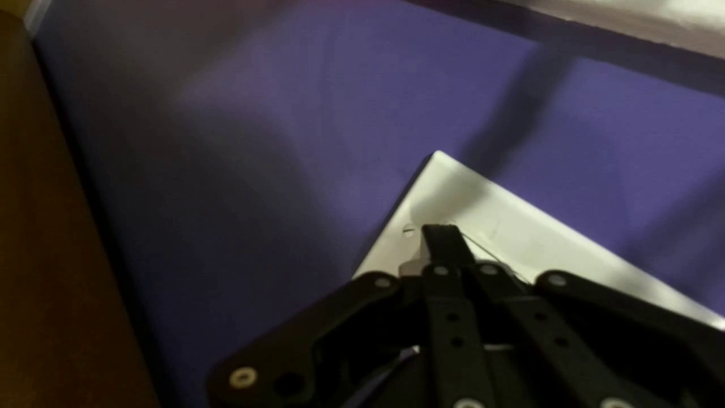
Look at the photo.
how far away is the spot at pixel column 98, row 295 from the camera in this shot
Answer in inches. A rough figure will do.
=> 12 inches.
The light switch near column 510, row 217 is how far from the camera? Answer in inches. A rough figure will do.
=> 7 inches.
Verify: the spot at pixel column 386, row 183 has smaller depth from the camera than the spot at pixel column 493, row 271.
=> No.
